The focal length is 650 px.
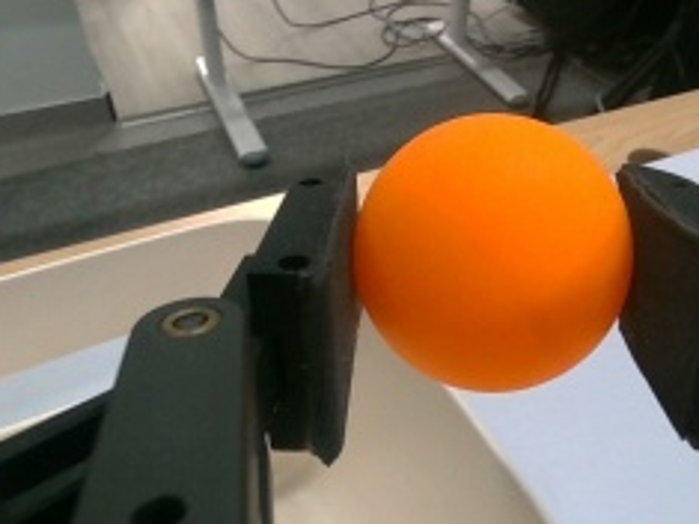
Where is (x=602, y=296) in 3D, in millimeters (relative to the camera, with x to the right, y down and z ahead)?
(37, 5, 90)

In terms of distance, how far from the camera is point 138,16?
7.447 ft

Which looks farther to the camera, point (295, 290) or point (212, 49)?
point (212, 49)

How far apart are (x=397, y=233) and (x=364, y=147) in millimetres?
1665

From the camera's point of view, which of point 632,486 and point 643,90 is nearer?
point 632,486

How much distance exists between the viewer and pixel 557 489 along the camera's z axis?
0.296 meters

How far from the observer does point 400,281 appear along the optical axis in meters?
0.094

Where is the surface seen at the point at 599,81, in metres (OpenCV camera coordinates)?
(0.811, -0.586, 2.009)

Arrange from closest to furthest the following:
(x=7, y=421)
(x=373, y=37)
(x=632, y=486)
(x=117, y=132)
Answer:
(x=632, y=486), (x=7, y=421), (x=117, y=132), (x=373, y=37)

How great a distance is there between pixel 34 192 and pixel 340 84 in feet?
2.857

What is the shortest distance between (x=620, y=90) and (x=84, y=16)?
5.642ft

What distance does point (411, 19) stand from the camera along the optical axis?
7.507ft

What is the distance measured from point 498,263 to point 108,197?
5.194 ft

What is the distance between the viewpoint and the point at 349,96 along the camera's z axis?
6.306ft

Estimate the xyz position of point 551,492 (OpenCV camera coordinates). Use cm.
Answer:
(9.6, 11.0, 29.5)

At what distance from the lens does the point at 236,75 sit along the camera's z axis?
198.2cm

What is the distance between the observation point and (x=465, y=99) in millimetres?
1931

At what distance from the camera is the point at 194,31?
2.196 metres

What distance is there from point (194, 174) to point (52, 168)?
0.328 m

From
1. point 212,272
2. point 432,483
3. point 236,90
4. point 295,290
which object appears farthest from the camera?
point 236,90

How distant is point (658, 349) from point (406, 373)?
4.35 inches

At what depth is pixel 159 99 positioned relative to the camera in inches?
74.07

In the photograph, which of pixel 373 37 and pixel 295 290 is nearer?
pixel 295 290
